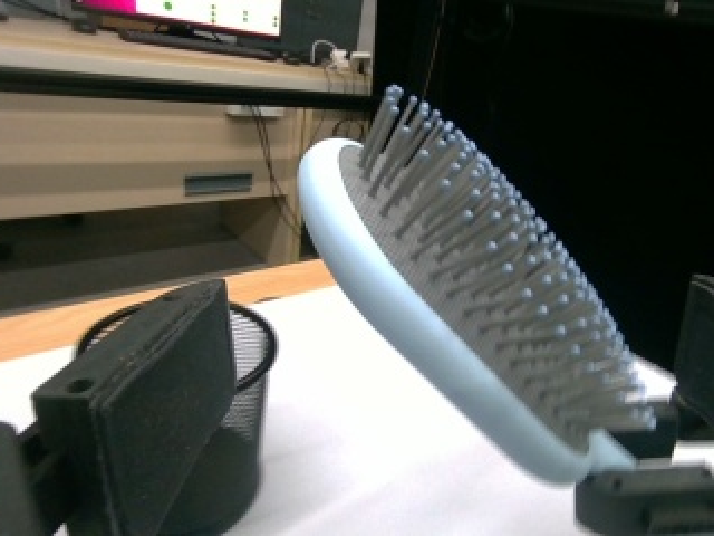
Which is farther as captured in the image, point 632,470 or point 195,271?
point 195,271

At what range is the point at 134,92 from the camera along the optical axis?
0.984 m

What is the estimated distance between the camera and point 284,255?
177.7cm

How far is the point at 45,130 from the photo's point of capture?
1203 millimetres

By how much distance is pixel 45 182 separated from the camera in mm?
1257

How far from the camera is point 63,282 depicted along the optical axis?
5.198ft

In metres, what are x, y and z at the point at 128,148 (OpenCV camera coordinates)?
(-0.596, -0.314, 1.324)

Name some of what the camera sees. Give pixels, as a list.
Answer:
- mesh cup (246, 420)

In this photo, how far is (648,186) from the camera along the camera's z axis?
1.064 meters

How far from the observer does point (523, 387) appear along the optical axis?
0.364 feet

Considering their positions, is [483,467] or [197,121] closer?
[483,467]

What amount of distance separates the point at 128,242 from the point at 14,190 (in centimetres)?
66.5

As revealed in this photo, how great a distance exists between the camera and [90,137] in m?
1.262

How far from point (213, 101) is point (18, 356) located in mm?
803

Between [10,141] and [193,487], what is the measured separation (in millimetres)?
1242

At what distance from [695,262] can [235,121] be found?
1260 millimetres

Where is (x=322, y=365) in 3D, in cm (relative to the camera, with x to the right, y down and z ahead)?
(-2.7, 7.9, 39.7)

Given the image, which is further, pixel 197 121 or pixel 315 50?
pixel 315 50
